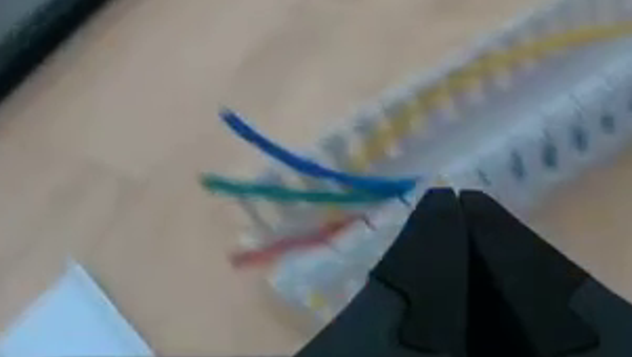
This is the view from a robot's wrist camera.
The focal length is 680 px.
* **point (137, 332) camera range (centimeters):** 28.9
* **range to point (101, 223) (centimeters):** 33.1
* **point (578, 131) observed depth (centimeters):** 25.8
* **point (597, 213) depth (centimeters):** 25.3
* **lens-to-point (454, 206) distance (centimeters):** 9.9
